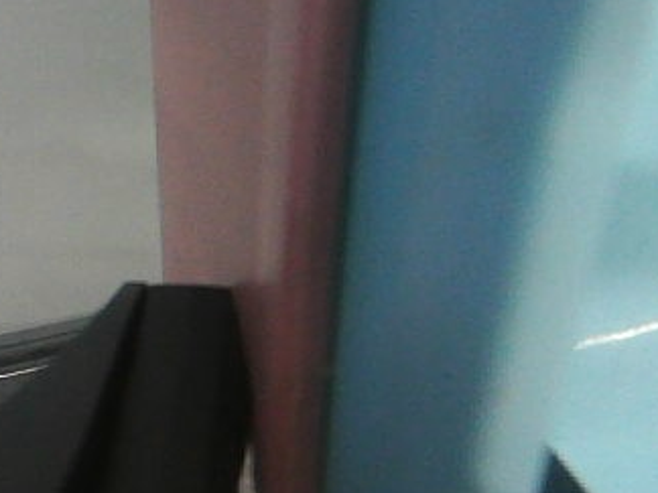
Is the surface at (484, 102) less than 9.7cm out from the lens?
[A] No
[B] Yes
[B]
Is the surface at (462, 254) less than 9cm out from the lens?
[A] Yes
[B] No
[A]
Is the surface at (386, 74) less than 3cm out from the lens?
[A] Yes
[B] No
[B]
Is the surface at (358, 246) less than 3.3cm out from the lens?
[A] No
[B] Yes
[A]
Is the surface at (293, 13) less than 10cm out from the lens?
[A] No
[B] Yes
[B]
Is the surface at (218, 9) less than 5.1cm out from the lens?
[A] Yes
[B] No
[B]
